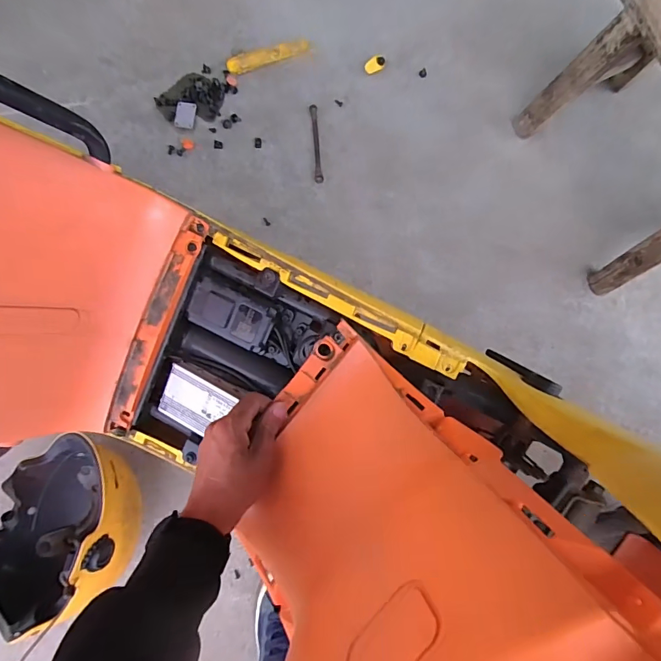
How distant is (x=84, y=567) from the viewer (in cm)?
52.7

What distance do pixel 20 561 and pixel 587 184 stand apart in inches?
42.44

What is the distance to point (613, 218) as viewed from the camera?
738mm

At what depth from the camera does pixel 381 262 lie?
72.5 cm

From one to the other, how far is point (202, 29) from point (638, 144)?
30.88 inches

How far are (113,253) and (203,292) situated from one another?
0.327 feet

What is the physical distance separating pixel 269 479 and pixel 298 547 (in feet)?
0.213

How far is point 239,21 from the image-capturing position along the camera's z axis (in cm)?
77.6

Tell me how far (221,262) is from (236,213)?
28.6cm

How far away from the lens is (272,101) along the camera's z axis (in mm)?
752

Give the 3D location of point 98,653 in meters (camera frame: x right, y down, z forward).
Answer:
(-0.140, 0.195, 0.258)

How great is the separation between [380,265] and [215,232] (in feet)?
1.088

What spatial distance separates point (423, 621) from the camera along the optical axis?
211 millimetres

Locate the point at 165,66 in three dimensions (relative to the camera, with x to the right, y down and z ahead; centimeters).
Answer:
(-29.7, -47.6, 77.1)

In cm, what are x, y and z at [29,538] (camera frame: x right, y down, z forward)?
(-45.3, 31.3, 64.5)

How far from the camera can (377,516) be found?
29.4cm

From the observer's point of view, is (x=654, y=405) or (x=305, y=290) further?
(x=654, y=405)

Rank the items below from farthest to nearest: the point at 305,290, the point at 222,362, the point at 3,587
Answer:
the point at 3,587 → the point at 222,362 → the point at 305,290

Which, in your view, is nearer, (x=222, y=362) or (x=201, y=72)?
(x=222, y=362)

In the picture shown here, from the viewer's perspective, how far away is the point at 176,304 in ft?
1.560

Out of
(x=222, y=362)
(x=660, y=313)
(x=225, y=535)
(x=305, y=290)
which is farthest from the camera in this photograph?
(x=660, y=313)

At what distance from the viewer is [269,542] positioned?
385 mm
